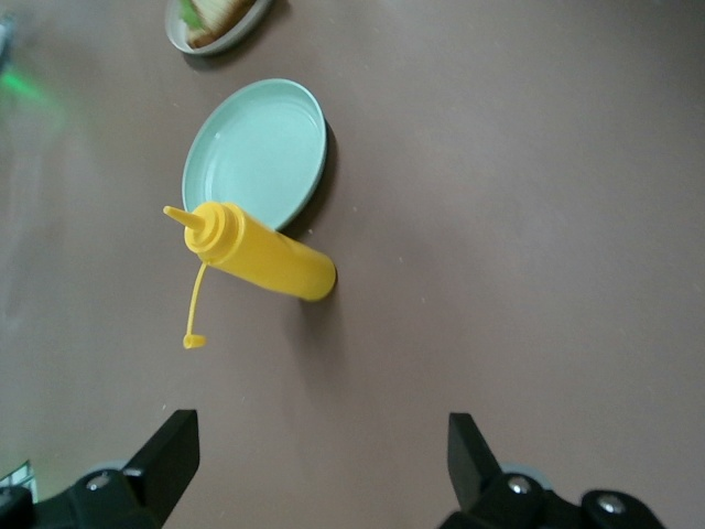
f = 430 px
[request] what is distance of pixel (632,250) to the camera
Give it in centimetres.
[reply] Pixel (632,250) sits about 30.1 centimetres away.
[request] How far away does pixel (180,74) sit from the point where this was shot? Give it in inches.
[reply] Somewhere near 24.1 inches.
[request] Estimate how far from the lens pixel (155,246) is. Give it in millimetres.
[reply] It's about 541 millimetres away.
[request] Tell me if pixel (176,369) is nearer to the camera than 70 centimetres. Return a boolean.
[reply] true
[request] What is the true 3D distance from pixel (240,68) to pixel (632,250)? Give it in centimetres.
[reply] Roughly 49.5 centimetres.
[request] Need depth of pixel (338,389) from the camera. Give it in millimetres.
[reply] Close to 376 millimetres.
